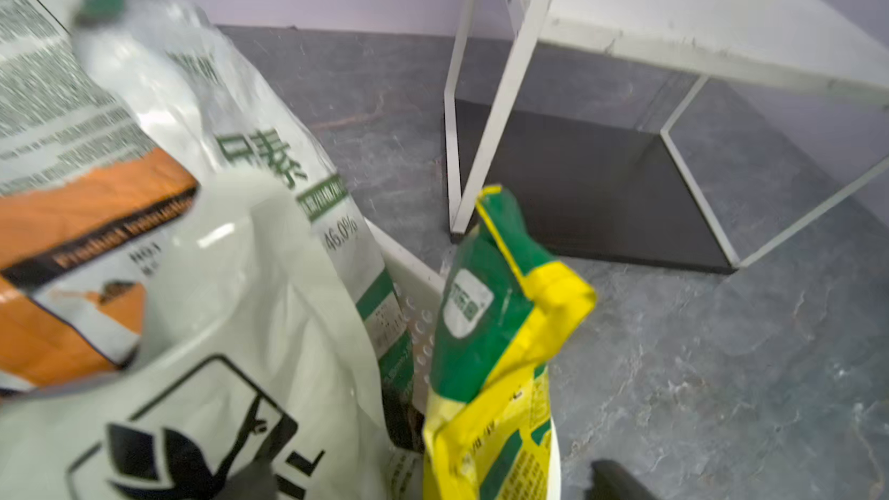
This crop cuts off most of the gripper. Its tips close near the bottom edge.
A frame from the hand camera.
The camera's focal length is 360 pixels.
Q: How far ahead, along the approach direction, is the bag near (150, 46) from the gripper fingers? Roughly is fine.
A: That'd be 0.05 metres.
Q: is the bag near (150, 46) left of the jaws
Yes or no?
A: Yes.
